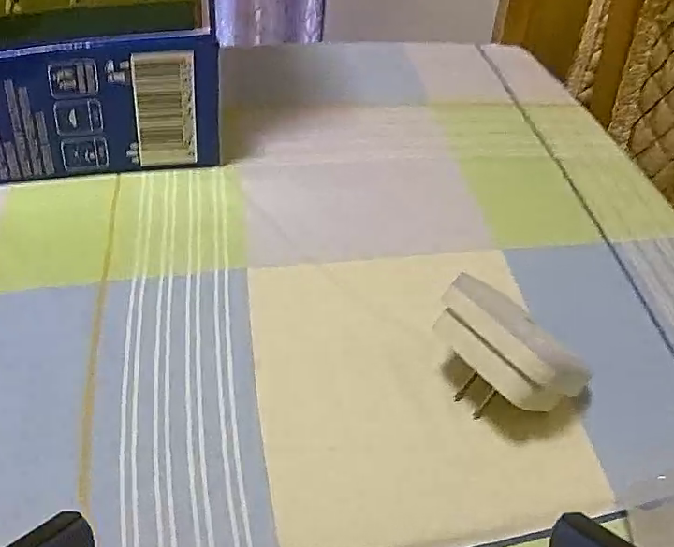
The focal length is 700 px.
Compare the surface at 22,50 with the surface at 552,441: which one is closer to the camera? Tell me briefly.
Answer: The surface at 552,441, by the look of it.
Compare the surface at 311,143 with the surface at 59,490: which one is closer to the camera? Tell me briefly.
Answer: The surface at 59,490, by the look of it.
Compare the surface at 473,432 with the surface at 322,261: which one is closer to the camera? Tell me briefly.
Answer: The surface at 473,432, by the look of it.
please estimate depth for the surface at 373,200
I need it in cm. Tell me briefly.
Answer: Its depth is about 42.4 cm.
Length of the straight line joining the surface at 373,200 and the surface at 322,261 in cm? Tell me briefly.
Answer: Around 6.6 cm.
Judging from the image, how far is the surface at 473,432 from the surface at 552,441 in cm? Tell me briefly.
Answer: Estimated: 3.8 cm.
